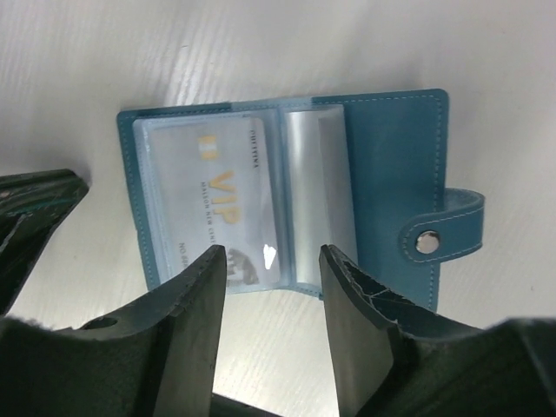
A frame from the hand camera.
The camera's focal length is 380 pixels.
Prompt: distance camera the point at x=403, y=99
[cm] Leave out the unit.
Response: 14.5

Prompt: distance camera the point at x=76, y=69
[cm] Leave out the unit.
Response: 18.4

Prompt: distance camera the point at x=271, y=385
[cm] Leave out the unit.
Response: 23.6

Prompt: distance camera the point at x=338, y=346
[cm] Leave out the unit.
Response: 11.0

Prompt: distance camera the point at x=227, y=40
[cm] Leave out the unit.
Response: 17.9

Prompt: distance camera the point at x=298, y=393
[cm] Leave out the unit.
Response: 23.7

